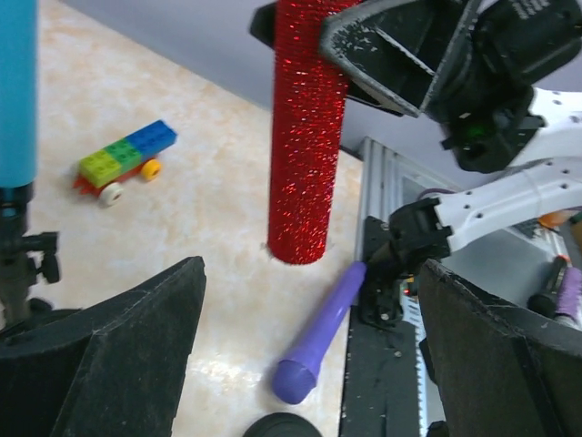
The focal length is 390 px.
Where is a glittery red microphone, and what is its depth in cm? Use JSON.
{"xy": [310, 82], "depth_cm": 18.5}
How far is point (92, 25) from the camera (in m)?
0.63
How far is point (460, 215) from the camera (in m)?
0.50
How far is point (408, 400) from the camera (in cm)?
52.4
